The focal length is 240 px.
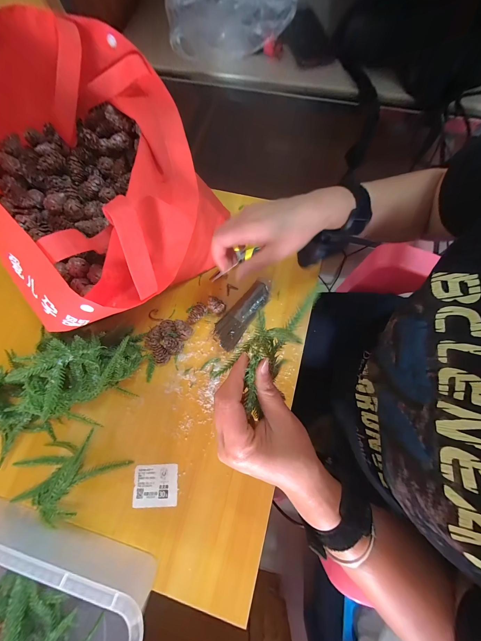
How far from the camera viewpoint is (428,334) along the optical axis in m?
0.20

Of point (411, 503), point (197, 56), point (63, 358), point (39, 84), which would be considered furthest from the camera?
point (197, 56)

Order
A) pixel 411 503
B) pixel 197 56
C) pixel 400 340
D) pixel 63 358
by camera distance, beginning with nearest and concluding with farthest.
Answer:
pixel 411 503, pixel 400 340, pixel 63 358, pixel 197 56

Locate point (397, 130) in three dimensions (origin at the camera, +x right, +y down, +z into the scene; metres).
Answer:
(0.309, -0.377, 0.463)

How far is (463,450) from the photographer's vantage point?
16.4cm

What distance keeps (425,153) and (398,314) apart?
19.28 inches

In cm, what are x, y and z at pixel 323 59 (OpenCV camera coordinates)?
(17.4, -54.7, 48.7)

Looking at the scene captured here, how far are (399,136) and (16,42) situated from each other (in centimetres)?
62.0

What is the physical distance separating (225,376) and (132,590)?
26.4 centimetres

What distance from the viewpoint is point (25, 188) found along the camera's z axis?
0.35 m

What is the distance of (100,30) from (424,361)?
1.796ft

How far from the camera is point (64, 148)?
1.155 ft

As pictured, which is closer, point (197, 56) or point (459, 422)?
point (459, 422)

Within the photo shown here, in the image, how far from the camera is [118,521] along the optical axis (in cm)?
32.2

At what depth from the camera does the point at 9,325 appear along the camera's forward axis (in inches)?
15.74

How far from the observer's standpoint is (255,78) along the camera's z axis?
0.47 meters

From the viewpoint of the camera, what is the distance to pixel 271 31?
41.7 centimetres

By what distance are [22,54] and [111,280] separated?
1.049 ft

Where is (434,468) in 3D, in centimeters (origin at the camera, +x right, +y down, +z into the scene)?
(13.7, 10.5, 17.2)

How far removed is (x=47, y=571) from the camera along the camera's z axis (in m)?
0.20

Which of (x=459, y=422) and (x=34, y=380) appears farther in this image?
(x=34, y=380)

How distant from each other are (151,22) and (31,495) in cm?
94.3

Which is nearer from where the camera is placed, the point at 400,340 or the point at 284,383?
the point at 400,340
